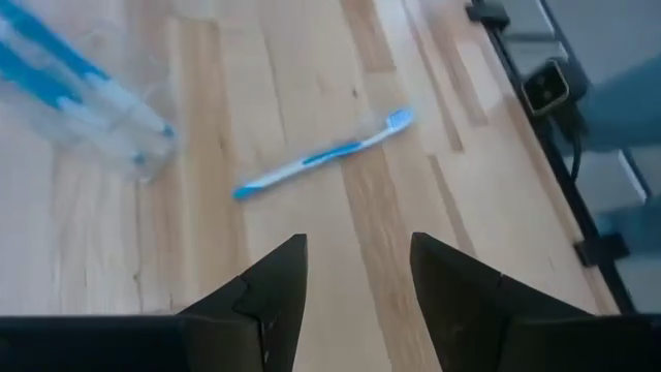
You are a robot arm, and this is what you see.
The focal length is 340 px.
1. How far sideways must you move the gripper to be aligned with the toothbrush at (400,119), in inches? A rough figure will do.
right: 2 inches
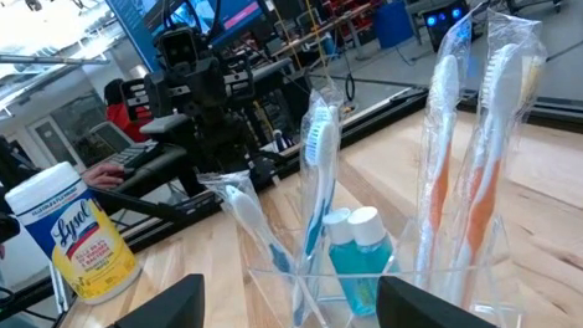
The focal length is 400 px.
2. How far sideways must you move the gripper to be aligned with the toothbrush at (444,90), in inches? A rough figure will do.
right: 4 inches
